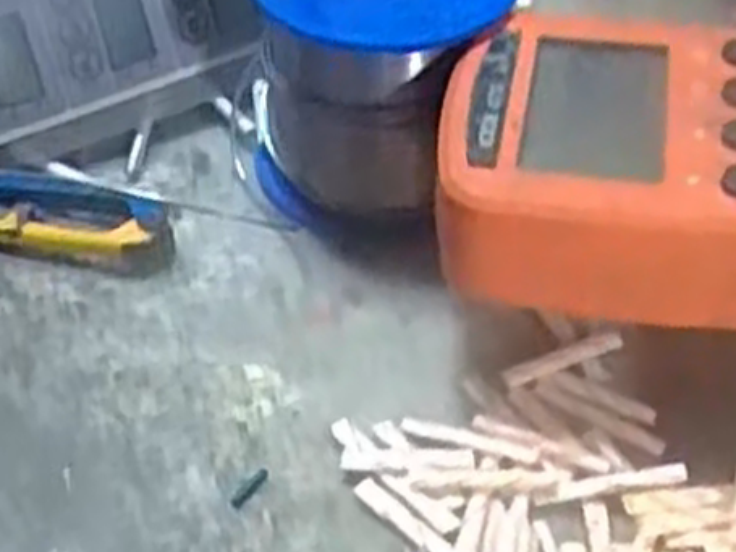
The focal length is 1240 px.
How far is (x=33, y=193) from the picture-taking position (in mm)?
320

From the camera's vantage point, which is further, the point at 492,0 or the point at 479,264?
the point at 492,0

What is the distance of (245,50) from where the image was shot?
1.121ft

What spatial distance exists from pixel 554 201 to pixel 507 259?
0.052 ft

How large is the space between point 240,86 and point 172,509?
129mm

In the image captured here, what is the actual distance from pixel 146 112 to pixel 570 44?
0.121 metres

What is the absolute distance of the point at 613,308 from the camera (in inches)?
10.05

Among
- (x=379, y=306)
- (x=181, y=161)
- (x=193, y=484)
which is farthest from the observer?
(x=181, y=161)

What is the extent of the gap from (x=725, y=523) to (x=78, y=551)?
13.2 cm

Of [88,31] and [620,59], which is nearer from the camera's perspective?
[620,59]

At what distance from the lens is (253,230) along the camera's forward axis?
1.042ft

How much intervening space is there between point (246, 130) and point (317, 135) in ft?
0.146

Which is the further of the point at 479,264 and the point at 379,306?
the point at 379,306

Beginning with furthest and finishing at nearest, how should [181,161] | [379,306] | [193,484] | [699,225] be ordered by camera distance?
[181,161] > [379,306] > [193,484] > [699,225]

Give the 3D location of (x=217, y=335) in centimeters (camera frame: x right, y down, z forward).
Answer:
(-3.6, 1.4, 29.6)

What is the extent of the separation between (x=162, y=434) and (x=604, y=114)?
0.118 m

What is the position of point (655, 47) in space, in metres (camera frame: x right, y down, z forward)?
(0.064, -0.051, 0.276)

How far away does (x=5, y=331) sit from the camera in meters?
0.293

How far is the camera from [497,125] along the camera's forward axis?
0.856 ft

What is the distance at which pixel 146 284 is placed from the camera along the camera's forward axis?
30.5 cm

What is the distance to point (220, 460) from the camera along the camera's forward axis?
0.271 metres

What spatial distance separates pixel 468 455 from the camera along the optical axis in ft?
0.881

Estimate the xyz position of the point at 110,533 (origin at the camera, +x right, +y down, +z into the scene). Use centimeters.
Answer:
(-5.3, 5.3, 25.9)
